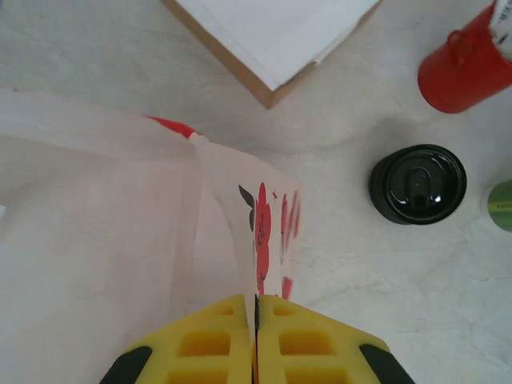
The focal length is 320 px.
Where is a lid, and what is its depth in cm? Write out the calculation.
Location: (426, 178)
Opposite edges: (425, 145), (425, 223)
Apparent size = 223 - 145 = 78 px
Actual size ≈ 8.7 cm
Depth = focal length · actual size / apparent size = 320 · 8.7 / 78 = 35.7 cm
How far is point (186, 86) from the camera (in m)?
0.39
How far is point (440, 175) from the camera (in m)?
0.36
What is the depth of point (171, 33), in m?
0.40
